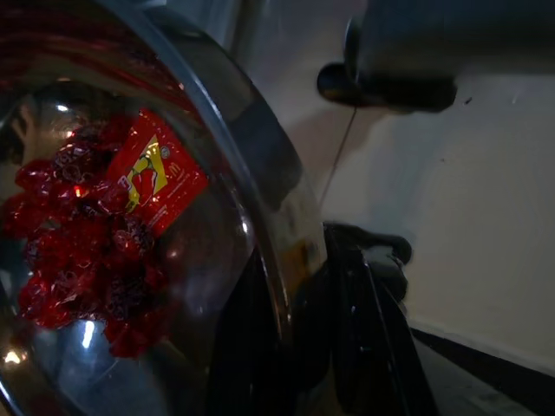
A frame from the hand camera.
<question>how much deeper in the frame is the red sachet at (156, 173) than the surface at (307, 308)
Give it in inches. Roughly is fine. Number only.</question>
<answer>2</answer>
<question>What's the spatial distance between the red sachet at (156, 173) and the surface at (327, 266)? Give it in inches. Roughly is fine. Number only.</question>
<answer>3</answer>
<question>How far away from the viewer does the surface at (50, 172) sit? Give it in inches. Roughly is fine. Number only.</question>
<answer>6</answer>
